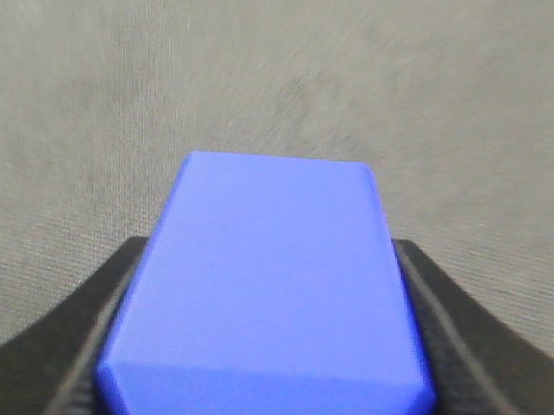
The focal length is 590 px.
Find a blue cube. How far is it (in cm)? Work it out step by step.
Location: (265, 321)
Opposite edges: (125, 296), (407, 296)
Size in pixels = 407 - 125 = 282 px
True size: about 4.5 cm
Depth = focal length * true size / size in pixels = 590 * 4.5 / 282 = 9.4 cm
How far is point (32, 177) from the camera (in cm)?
32.3
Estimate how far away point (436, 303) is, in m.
0.094
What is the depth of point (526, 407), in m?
0.067
